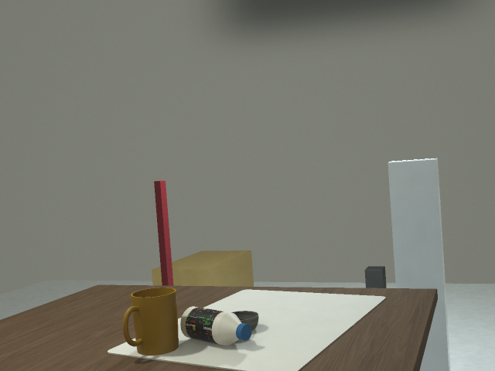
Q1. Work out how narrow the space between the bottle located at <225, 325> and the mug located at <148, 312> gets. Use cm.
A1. 1.3 centimetres

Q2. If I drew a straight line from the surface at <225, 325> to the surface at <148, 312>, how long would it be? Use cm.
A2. 14.4 centimetres

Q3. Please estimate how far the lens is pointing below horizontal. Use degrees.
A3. 2°

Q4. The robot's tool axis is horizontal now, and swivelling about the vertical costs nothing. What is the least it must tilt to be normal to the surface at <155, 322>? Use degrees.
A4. 2°

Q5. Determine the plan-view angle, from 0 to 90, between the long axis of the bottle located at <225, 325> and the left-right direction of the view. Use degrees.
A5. 42°

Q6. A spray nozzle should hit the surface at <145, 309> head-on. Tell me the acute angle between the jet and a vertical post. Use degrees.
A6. 89°

